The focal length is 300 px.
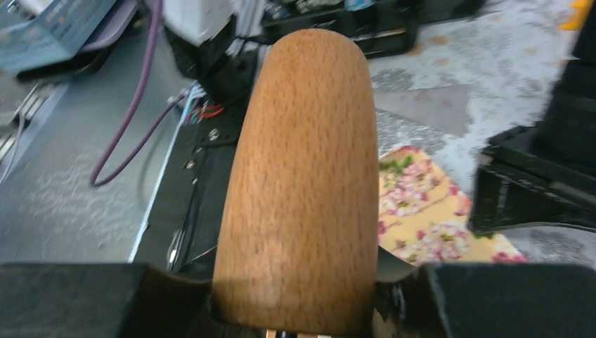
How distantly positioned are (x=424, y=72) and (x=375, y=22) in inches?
4.18

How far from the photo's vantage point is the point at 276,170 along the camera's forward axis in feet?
0.195

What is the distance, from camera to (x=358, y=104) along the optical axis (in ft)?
0.222

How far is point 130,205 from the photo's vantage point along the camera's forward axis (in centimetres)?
41.9

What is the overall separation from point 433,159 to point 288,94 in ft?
1.016

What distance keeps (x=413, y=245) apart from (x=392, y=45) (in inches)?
11.23

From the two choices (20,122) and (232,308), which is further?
(20,122)

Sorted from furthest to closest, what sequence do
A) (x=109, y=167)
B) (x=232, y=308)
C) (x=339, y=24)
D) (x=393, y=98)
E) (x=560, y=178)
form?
(x=109, y=167)
(x=339, y=24)
(x=393, y=98)
(x=560, y=178)
(x=232, y=308)

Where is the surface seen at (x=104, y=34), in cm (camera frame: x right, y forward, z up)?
(-42.0, 64.2, 29.5)

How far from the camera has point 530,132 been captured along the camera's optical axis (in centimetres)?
22.2

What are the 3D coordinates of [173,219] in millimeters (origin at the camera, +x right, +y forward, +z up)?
(-161, 384, -59)

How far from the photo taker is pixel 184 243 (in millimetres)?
363

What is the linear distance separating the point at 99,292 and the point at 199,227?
0.360 metres

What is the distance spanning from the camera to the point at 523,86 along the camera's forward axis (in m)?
0.354

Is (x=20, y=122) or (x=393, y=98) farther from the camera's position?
(x=20, y=122)

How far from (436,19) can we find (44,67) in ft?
2.595

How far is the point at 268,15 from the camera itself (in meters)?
0.484

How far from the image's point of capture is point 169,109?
0.504 meters

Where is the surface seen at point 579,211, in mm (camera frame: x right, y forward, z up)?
(180, 194, -25)

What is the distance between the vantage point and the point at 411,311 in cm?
3.8

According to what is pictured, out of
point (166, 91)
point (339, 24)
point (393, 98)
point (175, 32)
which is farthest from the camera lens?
point (166, 91)

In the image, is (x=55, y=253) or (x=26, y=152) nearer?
(x=55, y=253)

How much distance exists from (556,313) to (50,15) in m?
0.798
